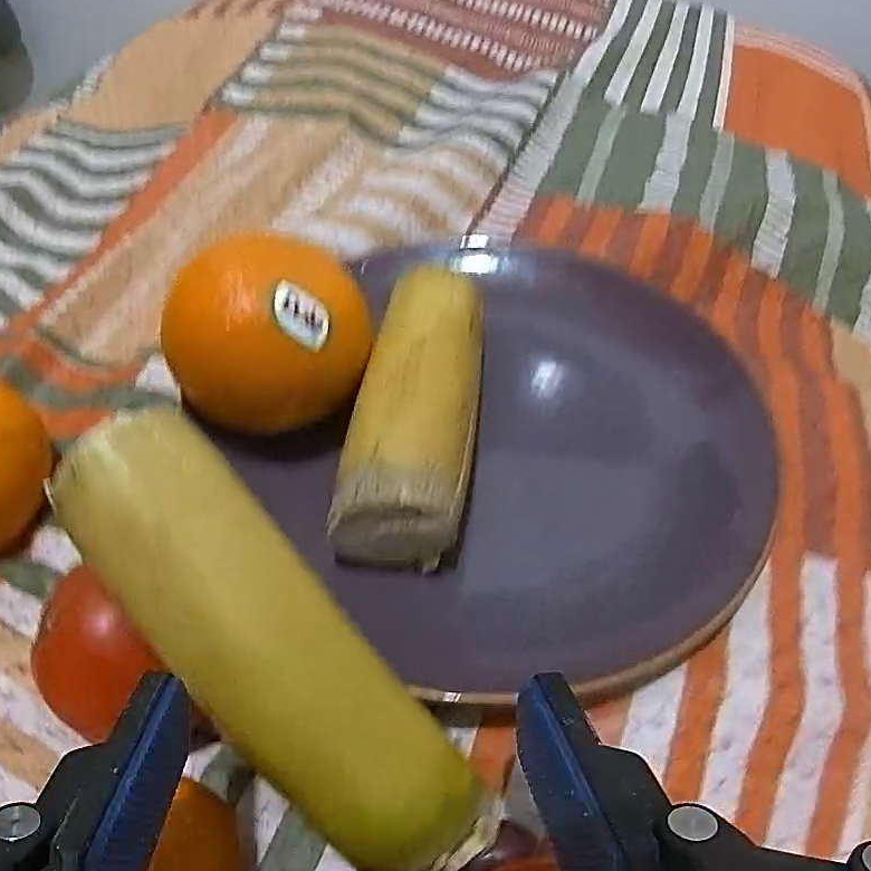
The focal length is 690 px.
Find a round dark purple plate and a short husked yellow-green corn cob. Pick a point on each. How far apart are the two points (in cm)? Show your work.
Round dark purple plate: at (637, 496), depth ≈ 19.3 cm
Short husked yellow-green corn cob: at (410, 420), depth ≈ 18.2 cm
Difference across the image ≈ 7.2 cm
Depth difference = 19.3 - 18.2 = 1.1 cm
Total distance = sqrt(difference across the image^2 + depth difference^2) = sqrt(7.2^2 + 1.1^2) = 7.3 cm
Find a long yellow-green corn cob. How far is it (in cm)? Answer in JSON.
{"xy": [256, 629], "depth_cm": 12.5}
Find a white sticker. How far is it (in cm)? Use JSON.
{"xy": [302, 317], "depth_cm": 19.1}
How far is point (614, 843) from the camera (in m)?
0.07
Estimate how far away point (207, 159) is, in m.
0.34
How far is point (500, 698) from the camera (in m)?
0.15
